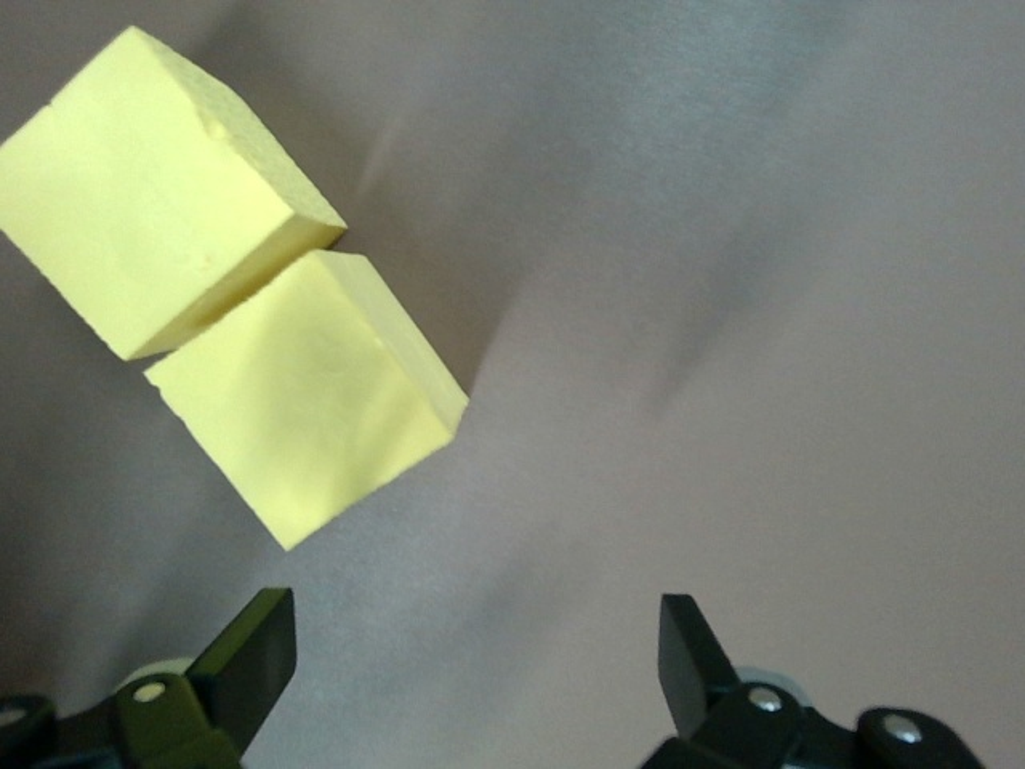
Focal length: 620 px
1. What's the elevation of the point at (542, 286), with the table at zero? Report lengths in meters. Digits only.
0.000
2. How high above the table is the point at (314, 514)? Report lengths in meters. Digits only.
0.060
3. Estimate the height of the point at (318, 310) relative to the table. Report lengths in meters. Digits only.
0.060
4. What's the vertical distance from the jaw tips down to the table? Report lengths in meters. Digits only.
0.077
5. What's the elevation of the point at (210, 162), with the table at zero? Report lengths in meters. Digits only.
0.059
